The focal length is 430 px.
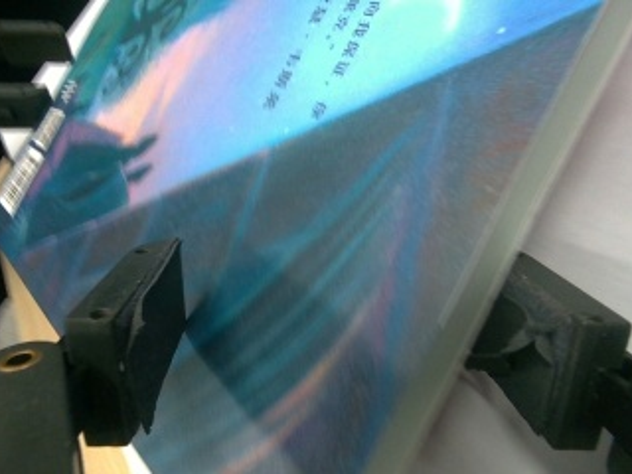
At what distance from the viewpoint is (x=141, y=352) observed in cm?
7.2

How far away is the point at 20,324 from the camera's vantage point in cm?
27.3

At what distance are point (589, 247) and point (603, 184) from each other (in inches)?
0.66

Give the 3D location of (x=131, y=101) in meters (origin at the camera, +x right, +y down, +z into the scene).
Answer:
(-0.080, -0.059, 0.180)

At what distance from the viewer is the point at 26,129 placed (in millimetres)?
221

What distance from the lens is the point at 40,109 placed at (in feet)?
0.707

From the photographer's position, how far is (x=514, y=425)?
10.0 centimetres

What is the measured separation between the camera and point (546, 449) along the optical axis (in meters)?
0.084

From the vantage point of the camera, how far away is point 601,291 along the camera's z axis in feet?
0.333

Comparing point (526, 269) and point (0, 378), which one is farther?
point (526, 269)

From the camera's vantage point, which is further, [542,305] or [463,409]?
[463,409]

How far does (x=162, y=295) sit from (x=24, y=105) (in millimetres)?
195

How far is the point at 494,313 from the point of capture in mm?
80

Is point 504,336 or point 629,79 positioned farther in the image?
point 629,79

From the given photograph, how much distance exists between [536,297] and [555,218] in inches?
1.87

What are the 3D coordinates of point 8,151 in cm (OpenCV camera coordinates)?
(-28.2, -7.9, 37.1)

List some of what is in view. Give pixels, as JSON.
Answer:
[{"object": "teal book", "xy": [309, 198]}]
